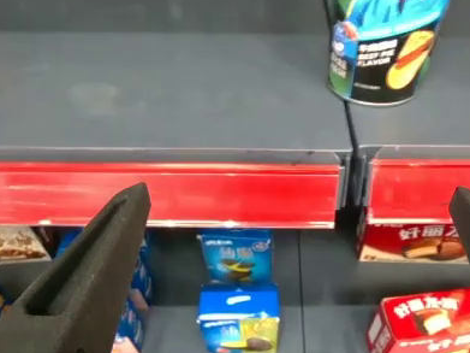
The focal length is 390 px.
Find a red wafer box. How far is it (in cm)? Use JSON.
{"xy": [433, 328], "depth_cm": 49.4}
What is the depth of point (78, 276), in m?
0.087
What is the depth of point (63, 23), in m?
0.336
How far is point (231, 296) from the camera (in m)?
0.478
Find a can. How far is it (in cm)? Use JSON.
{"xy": [385, 22], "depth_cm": 22.1}
